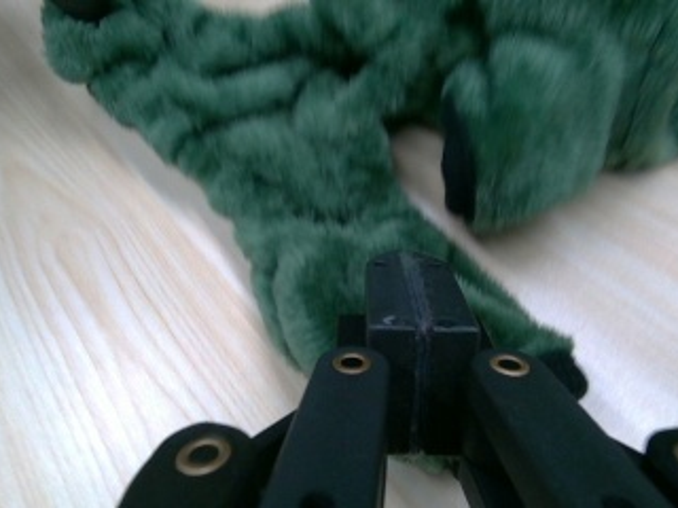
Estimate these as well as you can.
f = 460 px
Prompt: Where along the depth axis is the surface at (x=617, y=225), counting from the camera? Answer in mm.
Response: 149 mm.

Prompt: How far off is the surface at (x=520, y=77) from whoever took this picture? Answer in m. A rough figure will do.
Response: 0.13 m.

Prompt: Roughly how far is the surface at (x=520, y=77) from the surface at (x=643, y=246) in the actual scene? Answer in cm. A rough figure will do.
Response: 7 cm.

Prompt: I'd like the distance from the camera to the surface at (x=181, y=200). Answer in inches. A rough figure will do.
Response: 7 in.

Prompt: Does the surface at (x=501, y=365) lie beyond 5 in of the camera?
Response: No.

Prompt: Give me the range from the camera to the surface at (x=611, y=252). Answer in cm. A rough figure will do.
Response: 14 cm.

